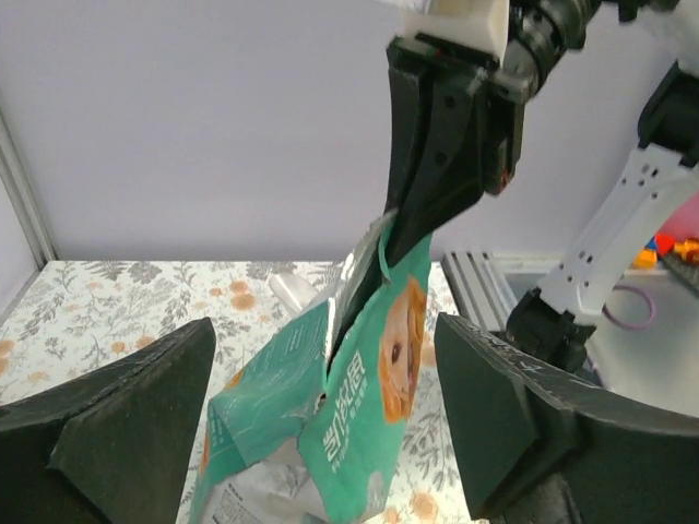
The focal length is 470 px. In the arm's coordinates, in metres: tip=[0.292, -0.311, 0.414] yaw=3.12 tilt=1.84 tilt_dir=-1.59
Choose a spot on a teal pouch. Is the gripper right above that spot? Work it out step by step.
Teal pouch: at (305, 428)
Spot straight below the gripper: below the image
Offset right in the image ≈ -0.008 m
Offset up in the image ≈ 0.026 m
Image right, in the arm's axes = (cos(yaw), sin(yaw)) = (cos(3.12), sin(3.12)) = (-1.000, 0.022)
Image up, in the arm's axes = (-sin(yaw), cos(yaw)) = (-0.022, -1.000)
Move = offset right * image right + offset up * image up = -0.008 * (-1.000, 0.022) + 0.026 * (-0.022, -1.000) = (0.007, -0.026) m
Target = tip + move = (0.292, -0.311) + (0.007, -0.026) = (0.299, -0.337) m
Distance to move = sqrt(0.007^2 + (-0.026)^2) = 0.027 m
Lined up (within 0.02 m)? 0.027 >= 0.02, so no
